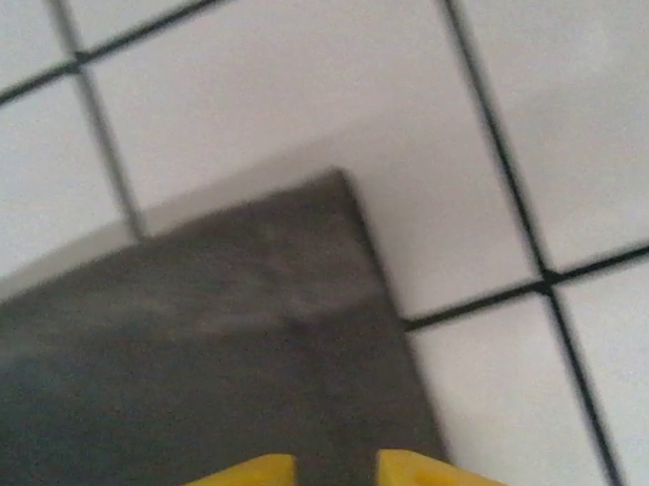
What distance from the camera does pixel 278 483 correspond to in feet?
0.25

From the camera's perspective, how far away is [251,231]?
0.493 feet

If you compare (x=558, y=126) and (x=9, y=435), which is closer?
(x=558, y=126)

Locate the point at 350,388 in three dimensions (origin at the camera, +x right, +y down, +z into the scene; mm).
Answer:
(7, 39, 147)

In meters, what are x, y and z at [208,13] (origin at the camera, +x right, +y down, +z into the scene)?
(-0.031, -0.062, 0.155)

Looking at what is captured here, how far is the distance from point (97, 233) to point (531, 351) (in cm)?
12.3

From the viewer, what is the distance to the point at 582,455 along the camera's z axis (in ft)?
0.46

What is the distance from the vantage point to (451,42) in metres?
0.14

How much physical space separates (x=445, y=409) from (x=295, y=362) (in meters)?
0.04

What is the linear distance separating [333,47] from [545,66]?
0.175 ft

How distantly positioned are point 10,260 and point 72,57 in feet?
0.20

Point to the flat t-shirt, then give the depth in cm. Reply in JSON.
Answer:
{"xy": [154, 354], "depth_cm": 15.8}

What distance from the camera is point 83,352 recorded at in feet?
0.53

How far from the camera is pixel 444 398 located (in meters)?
0.14

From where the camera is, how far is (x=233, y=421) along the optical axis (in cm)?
15.5

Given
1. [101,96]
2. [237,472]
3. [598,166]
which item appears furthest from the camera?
[101,96]

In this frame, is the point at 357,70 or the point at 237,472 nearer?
the point at 237,472

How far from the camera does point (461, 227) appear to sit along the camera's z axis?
14.4 cm
